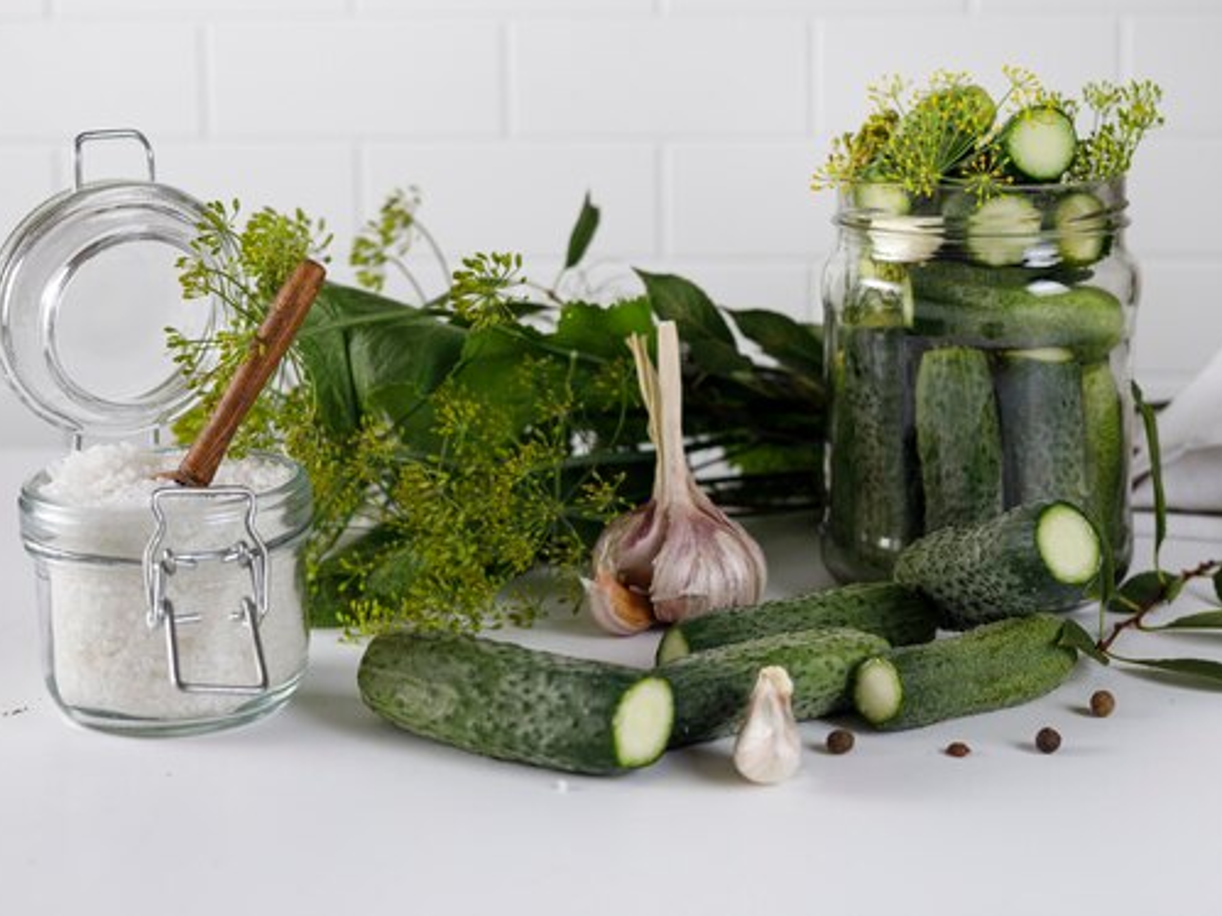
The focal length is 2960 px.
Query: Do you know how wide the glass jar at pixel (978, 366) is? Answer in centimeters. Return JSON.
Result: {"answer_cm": 11.7}
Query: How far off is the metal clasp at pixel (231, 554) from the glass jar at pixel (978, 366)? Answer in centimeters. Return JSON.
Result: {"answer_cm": 28.4}
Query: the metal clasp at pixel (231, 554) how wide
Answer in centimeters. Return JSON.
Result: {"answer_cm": 3.9}
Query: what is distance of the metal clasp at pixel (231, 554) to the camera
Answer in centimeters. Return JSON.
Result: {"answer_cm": 97.7}
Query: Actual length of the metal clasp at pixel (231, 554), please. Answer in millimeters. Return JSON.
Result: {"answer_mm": 67}
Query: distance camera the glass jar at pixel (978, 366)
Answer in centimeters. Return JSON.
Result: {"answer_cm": 108.6}
